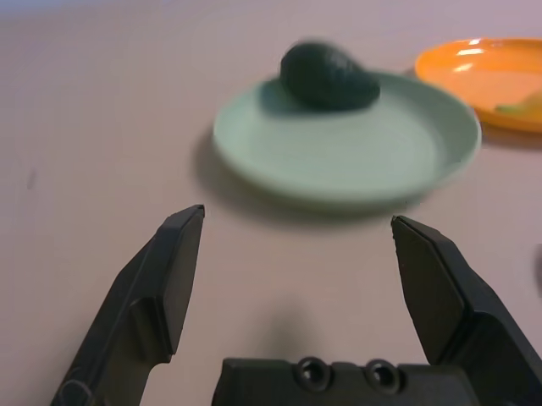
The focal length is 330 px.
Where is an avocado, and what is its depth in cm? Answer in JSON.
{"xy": [320, 75], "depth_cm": 26.2}
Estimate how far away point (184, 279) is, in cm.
10.0
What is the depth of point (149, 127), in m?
0.288
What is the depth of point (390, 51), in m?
0.349
